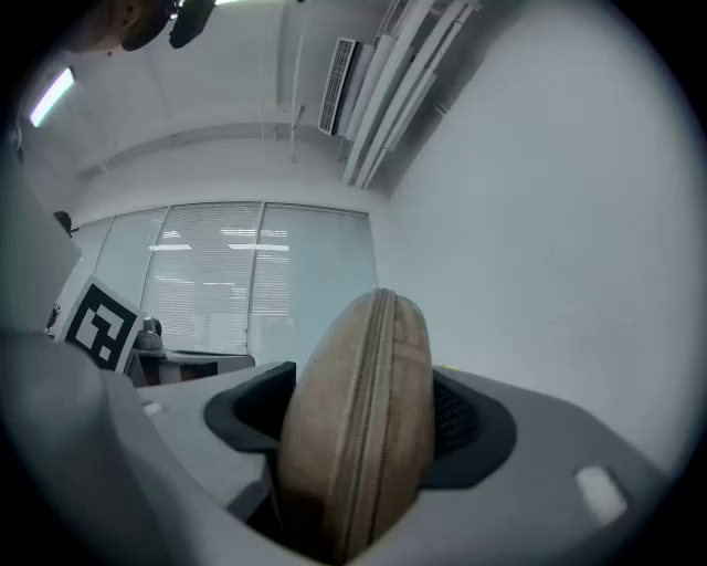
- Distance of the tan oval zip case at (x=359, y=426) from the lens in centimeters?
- 5.5 centimetres.
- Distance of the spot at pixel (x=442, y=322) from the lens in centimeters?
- 107.2 centimetres.
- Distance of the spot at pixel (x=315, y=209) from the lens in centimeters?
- 153.6 centimetres.
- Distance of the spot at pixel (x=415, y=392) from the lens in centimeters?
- 6.8 centimetres.
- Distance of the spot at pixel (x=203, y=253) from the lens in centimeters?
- 109.2 centimetres.
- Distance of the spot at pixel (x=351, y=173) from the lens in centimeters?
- 159.4 centimetres.
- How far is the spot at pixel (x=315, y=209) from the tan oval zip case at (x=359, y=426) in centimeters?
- 171.7 centimetres.
